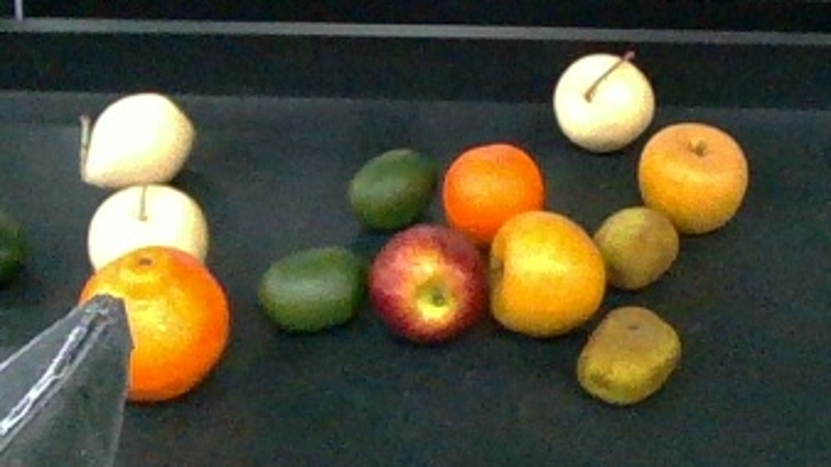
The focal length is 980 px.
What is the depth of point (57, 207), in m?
0.84
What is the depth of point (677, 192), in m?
0.78
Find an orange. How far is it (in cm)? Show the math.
Position in the image: (175, 301)
Endpoints: (130, 253), (197, 385)
Span in pixels = sqrt((197 - 130)^2 + (385 - 253)^2) = 148 px
Real span ≈ 9.5 cm
Distance = focal length * real span / span in pixels = 980 * 9.5 / 148 = 62.9 cm
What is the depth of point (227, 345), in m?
0.70
